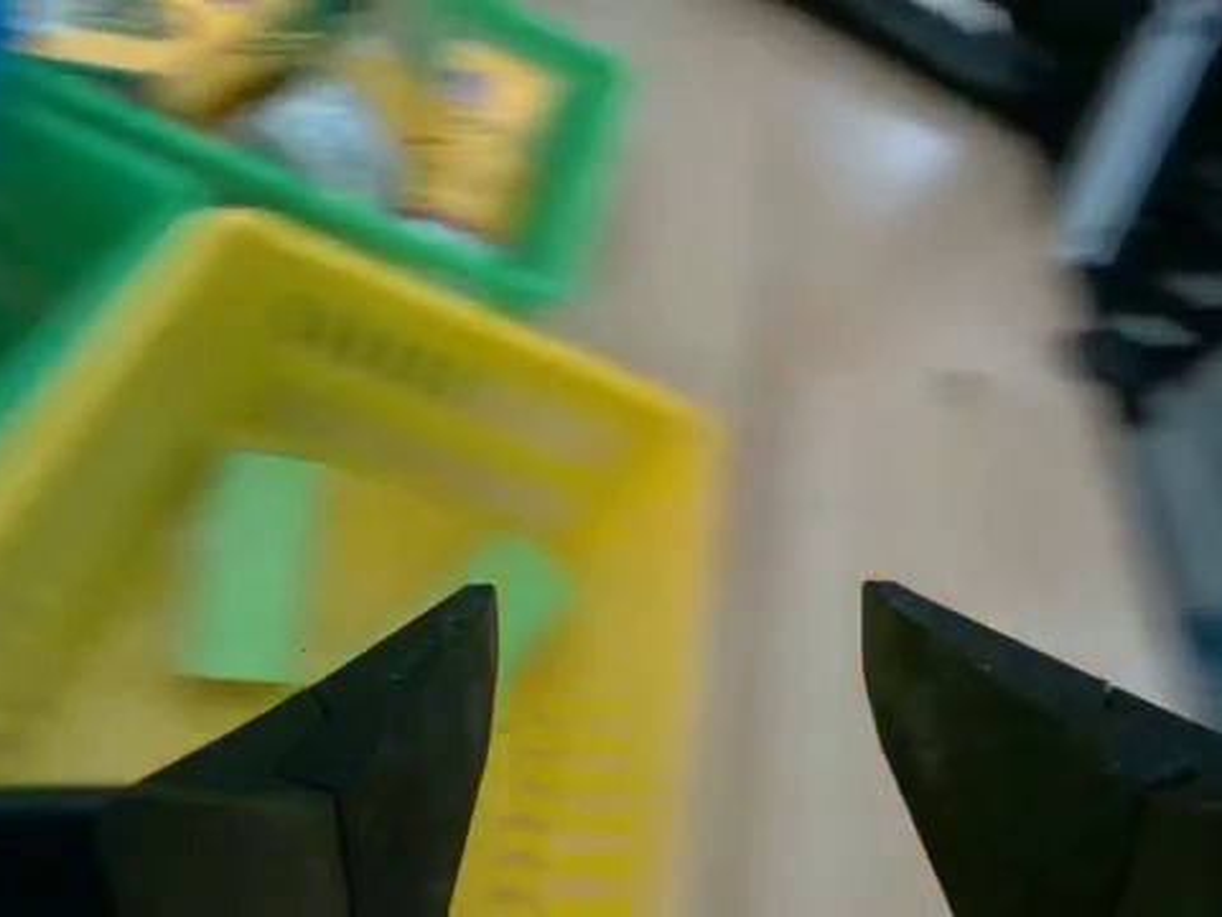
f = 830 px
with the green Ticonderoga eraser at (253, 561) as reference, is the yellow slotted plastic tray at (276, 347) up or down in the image up
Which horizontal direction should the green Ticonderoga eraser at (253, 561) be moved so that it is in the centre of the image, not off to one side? right
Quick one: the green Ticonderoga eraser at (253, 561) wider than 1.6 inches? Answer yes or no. no
